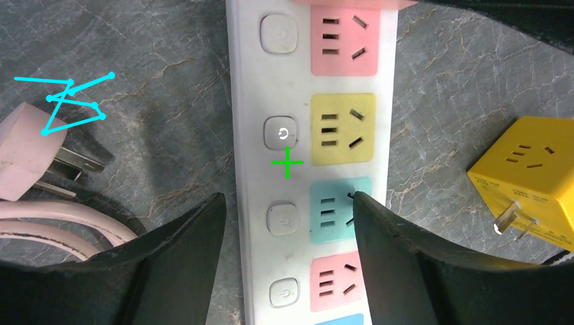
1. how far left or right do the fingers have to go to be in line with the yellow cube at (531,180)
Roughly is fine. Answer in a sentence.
The side-to-side move that centers the gripper on the yellow cube at (531,180) is 14 centimeters right.
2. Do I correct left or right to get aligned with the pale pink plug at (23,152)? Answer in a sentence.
Horizontally, the pale pink plug at (23,152) is offset from the gripper to the left.
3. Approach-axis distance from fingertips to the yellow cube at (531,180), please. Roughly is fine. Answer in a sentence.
The approach-axis offset between the TCP and the yellow cube at (531,180) is 2 centimeters.
